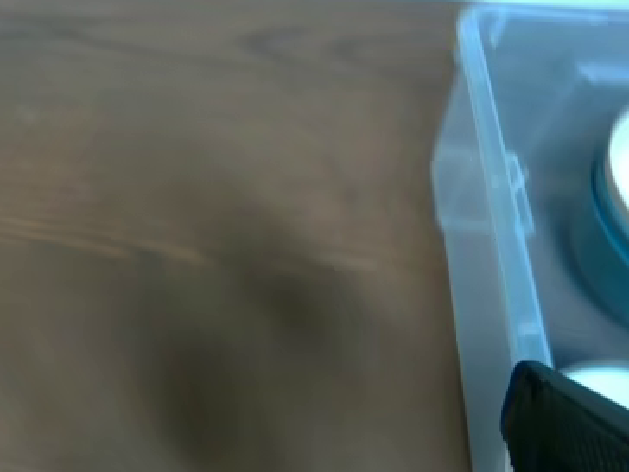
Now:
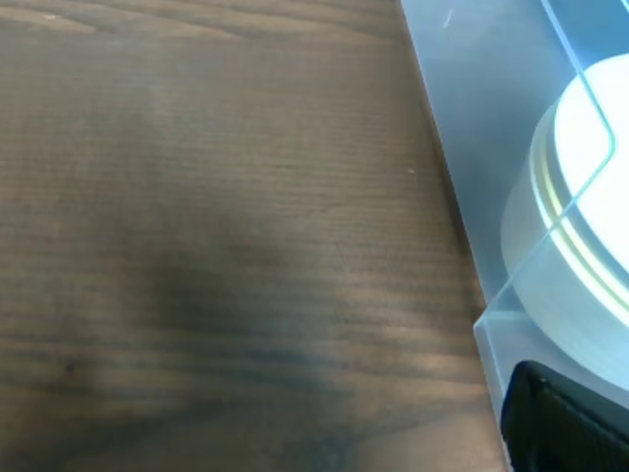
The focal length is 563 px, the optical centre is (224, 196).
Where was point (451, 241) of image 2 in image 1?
[460, 467]
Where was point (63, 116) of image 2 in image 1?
[192, 339]
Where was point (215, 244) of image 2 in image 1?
[290, 453]
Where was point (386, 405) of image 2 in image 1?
out of view
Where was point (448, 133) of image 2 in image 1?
[469, 372]
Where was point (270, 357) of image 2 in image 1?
out of view
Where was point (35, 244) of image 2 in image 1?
[172, 442]
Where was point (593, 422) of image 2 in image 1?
on the gripper
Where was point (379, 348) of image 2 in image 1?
out of view
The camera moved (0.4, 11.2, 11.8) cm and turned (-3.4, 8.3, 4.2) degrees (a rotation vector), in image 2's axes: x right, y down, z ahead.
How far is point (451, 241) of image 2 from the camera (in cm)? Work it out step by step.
Match in image 1: (460, 467)
Lens distortion: small
Corrected for the turn = (460, 467) rotated by (3.4, -8.3, -4.2) degrees = (381, 401)
Shift in y = 401 − 241 = 160 px
Pixels from centre = 401 − 196 = 205 px
Depth = (focal length × move down − pixels from centre × move ahead) / shift = (563 × 11.2 − 205 × 11.8) / 160 = (6305.6 − 2419) / 160 = 3886.6 / 160 = 24.3 cm
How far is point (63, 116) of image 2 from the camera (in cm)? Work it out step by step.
Match in image 1: (192, 339)
Lens distortion: small
Corrected for the turn = (192, 339) rotated by (3.4, -8.3, -4.2) degrees = (119, 311)
Shift in y = 311 − 116 = 195 px
Pixels from centre = 311 − 196 = 115 px
Depth = (focal length × move down − pixels from centre × move ahead) / shift = (563 × 11.2 − 115 × 11.8) / 195 = (6305.6 − 1357) / 195 = 4948.6 / 195 = 25.4 cm
